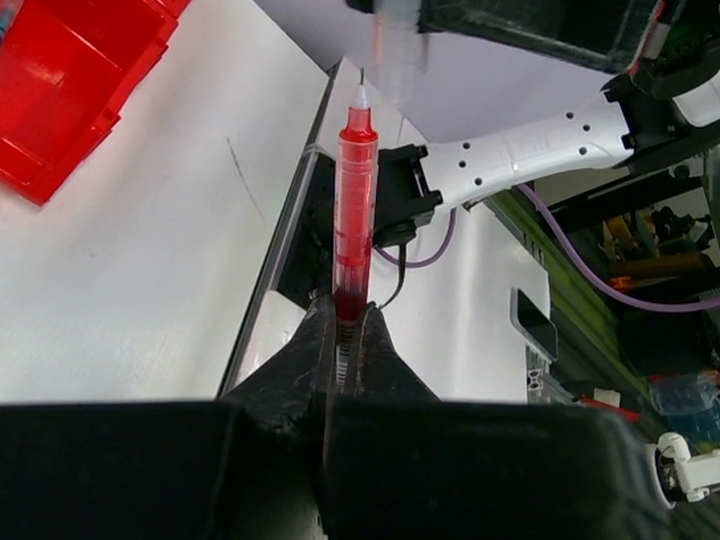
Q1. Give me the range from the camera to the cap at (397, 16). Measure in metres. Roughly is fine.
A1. 0.09

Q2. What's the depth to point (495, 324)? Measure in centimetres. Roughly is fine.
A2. 82

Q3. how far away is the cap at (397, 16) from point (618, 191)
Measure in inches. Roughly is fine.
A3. 144

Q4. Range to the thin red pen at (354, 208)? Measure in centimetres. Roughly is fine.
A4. 13

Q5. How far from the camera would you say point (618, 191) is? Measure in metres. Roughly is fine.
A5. 3.31

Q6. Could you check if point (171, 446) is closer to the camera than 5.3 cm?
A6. yes

